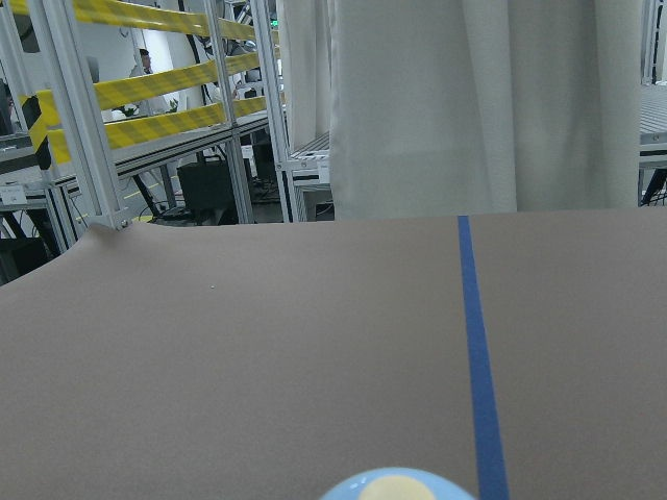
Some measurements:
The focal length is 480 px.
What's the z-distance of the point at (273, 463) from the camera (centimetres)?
20.6 cm
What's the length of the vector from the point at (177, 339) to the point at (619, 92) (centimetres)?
86.5 cm
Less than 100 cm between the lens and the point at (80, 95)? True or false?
true
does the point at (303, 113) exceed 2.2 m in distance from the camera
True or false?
false
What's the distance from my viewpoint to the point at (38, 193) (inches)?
52.4 in
